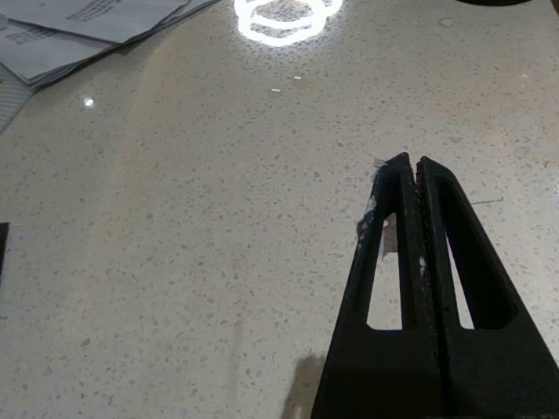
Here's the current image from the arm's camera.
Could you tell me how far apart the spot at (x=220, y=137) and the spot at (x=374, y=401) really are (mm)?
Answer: 342 millimeters
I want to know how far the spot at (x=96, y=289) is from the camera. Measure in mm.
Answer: 336 millimeters
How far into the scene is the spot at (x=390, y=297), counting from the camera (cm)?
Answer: 29.7 centimeters
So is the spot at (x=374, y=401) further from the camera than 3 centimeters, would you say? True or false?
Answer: true
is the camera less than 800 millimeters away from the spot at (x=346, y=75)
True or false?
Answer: true
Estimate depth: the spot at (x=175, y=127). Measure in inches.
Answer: 16.2 inches
